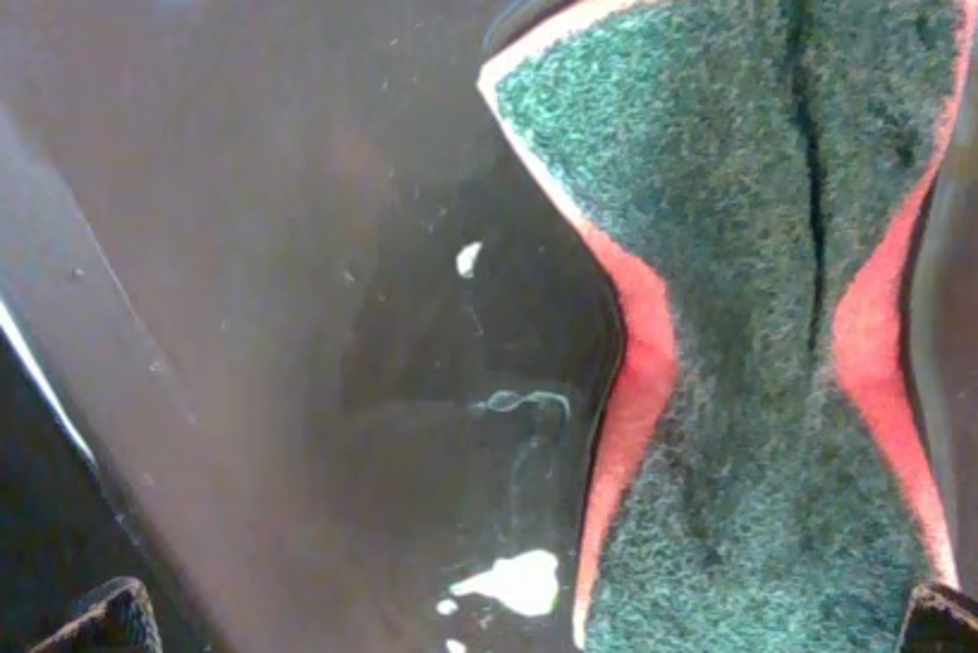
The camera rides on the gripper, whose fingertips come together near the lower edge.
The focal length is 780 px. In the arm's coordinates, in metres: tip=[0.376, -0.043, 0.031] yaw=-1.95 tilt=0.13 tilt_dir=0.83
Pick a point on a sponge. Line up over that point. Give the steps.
Sponge: at (725, 101)
Spot straight below the gripper: (548, 484)
Offset right in the picture ~ 0.020 m
Offset up in the picture ~ 0.061 m
Picture right, in the arm's axes = (cos(yaw), sin(yaw)) = (cos(-1.95), sin(-1.95)) = (-0.370, -0.929)
Picture up, in the arm's axes = (-sin(yaw), cos(yaw)) = (0.929, -0.370)
Move = offset right * picture right + offset up * picture up = 0.020 * (-0.370, -0.929) + 0.061 * (0.929, -0.370) = (0.049, -0.041) m
Target = tip + move = (0.376, -0.043) + (0.049, -0.041) = (0.425, -0.084) m
Distance to move = sqrt(0.049**2 + (-0.041)**2) = 0.064 m
Lined up before moving (within 0.02 m)? 0.064 >= 0.02, so no
